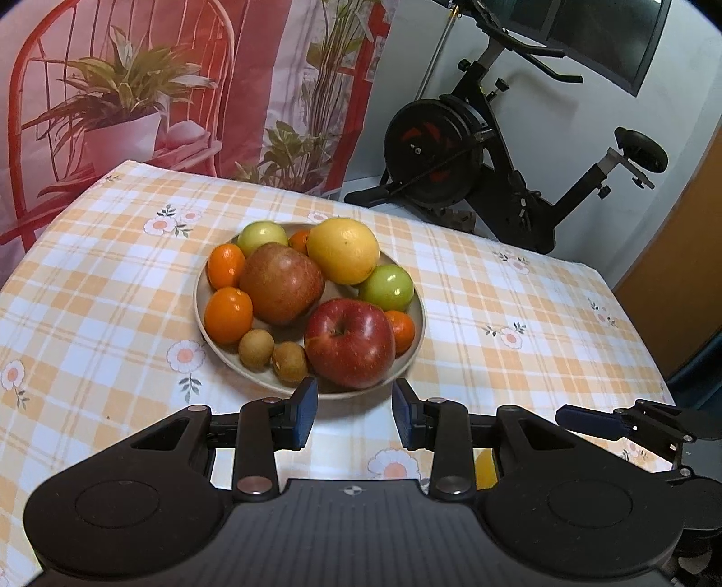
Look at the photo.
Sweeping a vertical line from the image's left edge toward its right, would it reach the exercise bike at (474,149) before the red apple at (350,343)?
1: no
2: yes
1
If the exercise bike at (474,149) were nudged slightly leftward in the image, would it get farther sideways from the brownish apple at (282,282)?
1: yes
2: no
2
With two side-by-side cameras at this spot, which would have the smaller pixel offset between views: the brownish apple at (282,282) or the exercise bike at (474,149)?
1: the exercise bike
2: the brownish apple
1
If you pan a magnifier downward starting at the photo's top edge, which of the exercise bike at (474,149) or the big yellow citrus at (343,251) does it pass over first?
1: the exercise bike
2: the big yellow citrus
1
